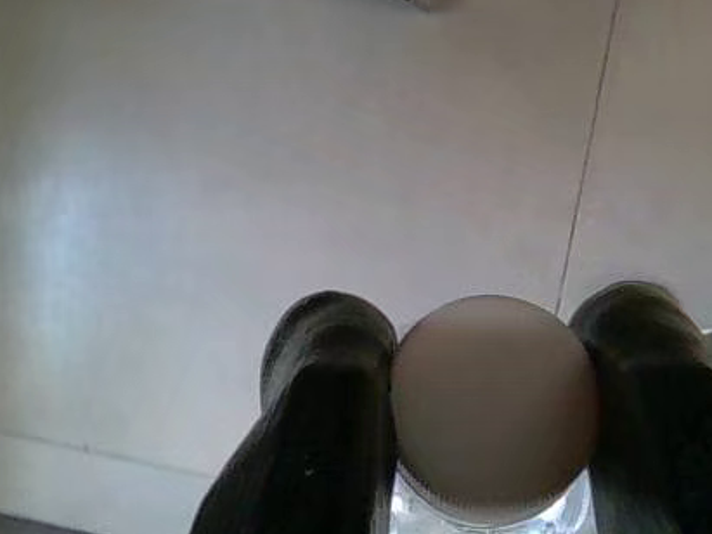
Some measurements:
> Find the distance between the point at (236, 151) and the camera. Report lengths in metres.
Looks like 0.687m.
> From where this photo was taken, how far away is the point at (47, 474) (metres)?
I'd say 0.775m.
> If you stretched a string from the point at (236, 151) straight to the point at (47, 474), how long would it be (metres)?
Estimated: 0.398m.
> How far is the point at (536, 33) from me, looking through this camera (metres)?
That's 0.613m.
> What distance separates the point at (213, 108) from the camera (metres)?
The depth is 0.688m.
> Estimate the camera's range to the point at (73, 156). Report lengths in metres.
0.732m, roughly.
> How distant is the point at (144, 501) from the point at (73, 156) (metres)?
About 0.356m.
> Could you estimate how far the point at (144, 501) is from the camera (metres)?
0.755m.
